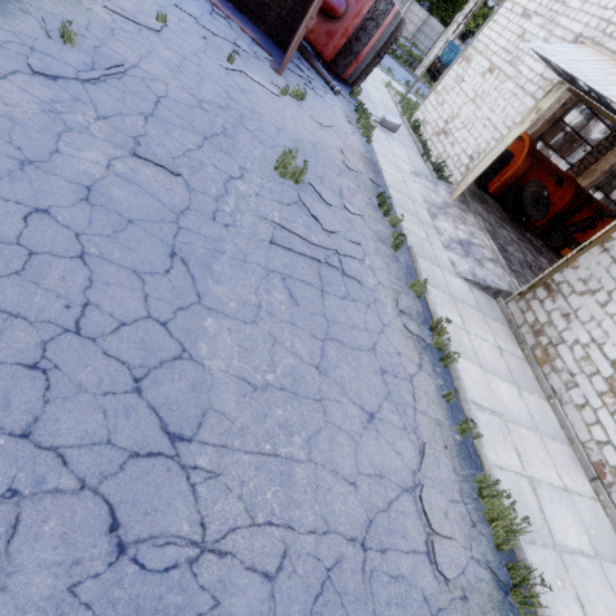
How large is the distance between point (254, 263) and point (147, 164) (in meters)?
2.12

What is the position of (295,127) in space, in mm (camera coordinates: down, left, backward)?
(-4493, 347, -10374)

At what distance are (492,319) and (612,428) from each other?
10.0ft

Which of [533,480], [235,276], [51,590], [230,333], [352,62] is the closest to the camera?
[51,590]

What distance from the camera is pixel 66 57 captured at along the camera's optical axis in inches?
250

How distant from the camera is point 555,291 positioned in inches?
400

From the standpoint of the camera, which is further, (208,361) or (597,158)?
(597,158)

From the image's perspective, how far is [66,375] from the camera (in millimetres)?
3391

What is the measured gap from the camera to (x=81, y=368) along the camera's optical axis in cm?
350

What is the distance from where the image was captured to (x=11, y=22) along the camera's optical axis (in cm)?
611

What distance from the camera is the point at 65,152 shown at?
5049 mm

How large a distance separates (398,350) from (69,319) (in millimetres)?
4713

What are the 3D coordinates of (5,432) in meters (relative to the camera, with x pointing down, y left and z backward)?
(0.90, 2.19, -2.89)

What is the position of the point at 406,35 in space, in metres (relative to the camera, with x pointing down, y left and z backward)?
(-35.90, -12.85, -55.68)

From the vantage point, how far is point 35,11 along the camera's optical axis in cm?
673

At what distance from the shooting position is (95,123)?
5762 millimetres

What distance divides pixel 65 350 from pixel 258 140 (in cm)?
649

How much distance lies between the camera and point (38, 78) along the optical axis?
565 centimetres

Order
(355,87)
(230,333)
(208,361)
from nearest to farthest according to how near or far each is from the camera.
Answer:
(208,361), (230,333), (355,87)

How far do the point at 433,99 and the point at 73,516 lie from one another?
2022cm

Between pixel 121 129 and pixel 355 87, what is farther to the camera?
pixel 355 87

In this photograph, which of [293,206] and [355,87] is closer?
[293,206]

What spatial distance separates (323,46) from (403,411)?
556 inches
